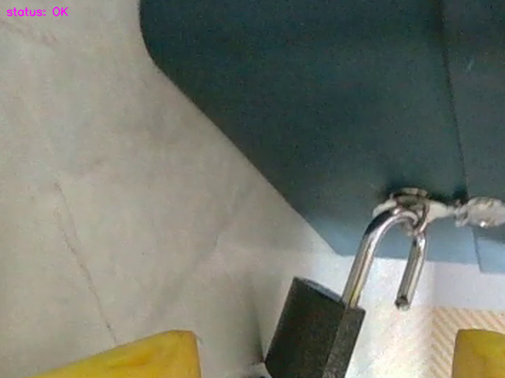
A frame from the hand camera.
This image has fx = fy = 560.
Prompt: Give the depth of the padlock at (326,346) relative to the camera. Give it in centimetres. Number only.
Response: 14.8

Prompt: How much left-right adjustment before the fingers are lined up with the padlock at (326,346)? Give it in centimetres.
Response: right: 0.1

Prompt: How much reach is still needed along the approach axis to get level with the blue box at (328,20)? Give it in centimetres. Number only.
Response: 2.9

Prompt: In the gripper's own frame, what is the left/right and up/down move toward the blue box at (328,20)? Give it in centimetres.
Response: right: 0.1 and up: 5.0

